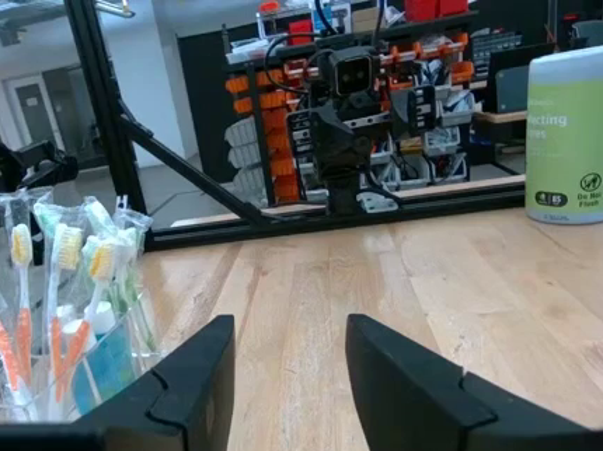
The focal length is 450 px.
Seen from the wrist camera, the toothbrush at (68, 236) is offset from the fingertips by 13.2 cm to the left.
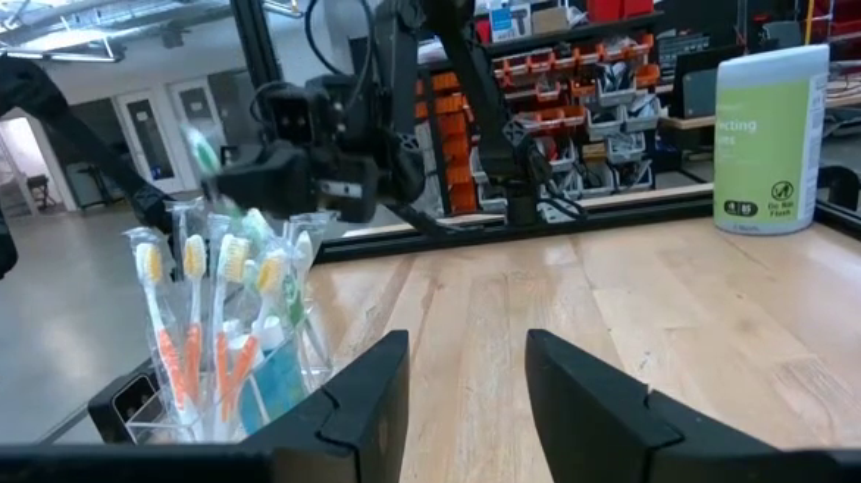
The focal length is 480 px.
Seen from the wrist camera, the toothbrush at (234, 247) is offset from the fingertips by 13.3 cm to the left.
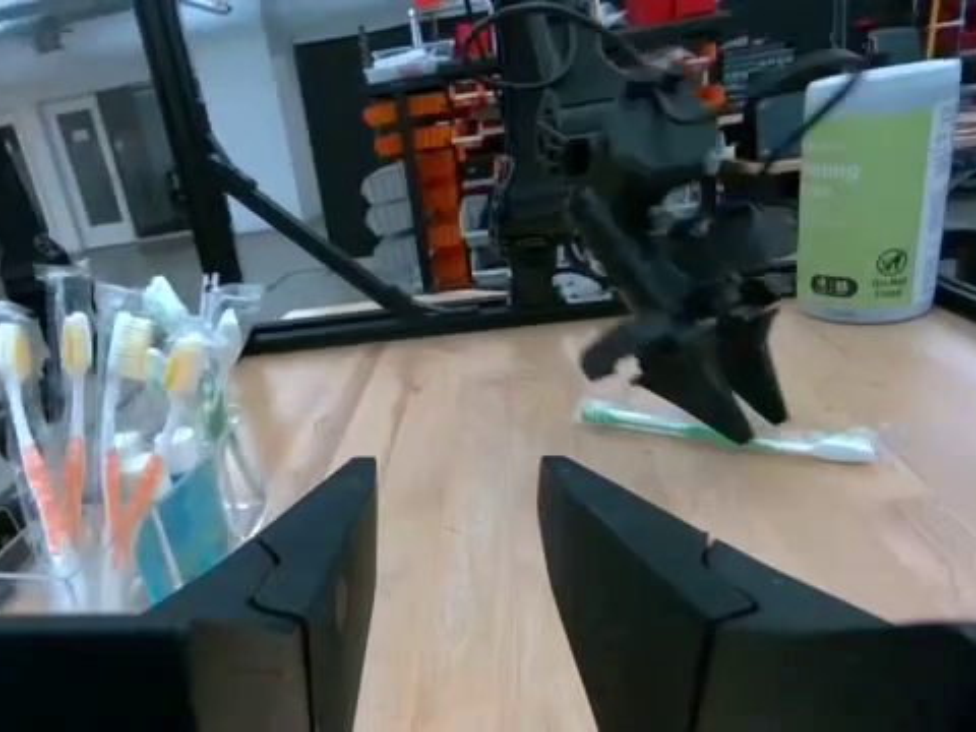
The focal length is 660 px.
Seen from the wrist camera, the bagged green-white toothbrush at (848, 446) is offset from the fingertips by 27.5 cm to the right.
